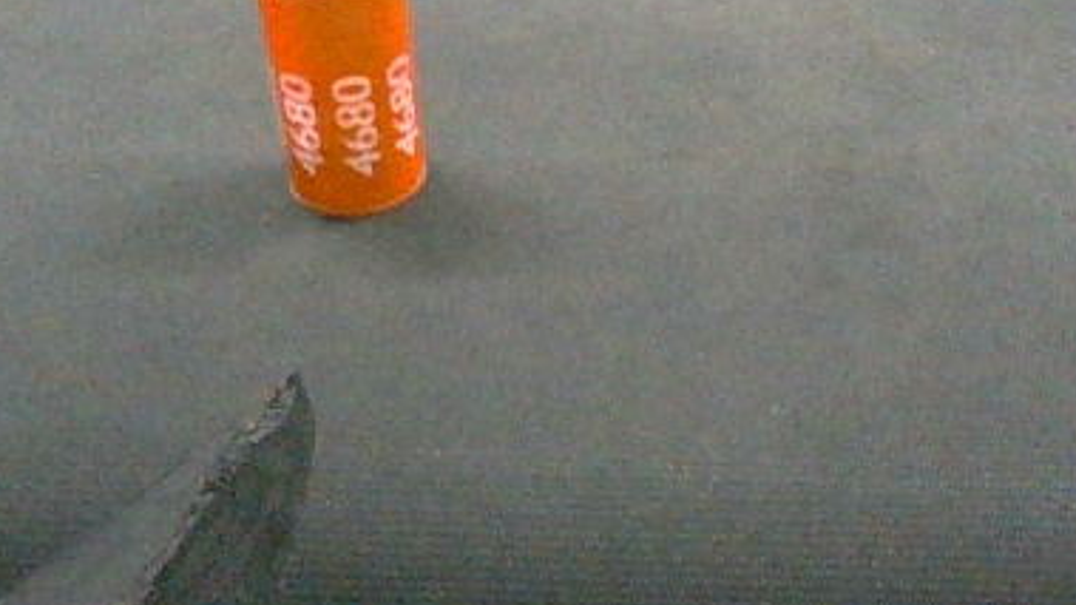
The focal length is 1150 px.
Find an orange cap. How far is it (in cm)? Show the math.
Pixel: (344, 75)
Opposite edges: (274, 83), (415, 63)
Apparent size = sqrt((415 - 274)^2 + (83 - 63)^2) = 142 px
Physical size ≈ 4.3 cm
Depth = focal length * physical size / apparent size = 1150 * 4.3 / 142 = 34.8 cm
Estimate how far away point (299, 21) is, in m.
0.332
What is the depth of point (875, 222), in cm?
37.4
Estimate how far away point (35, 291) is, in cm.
33.5
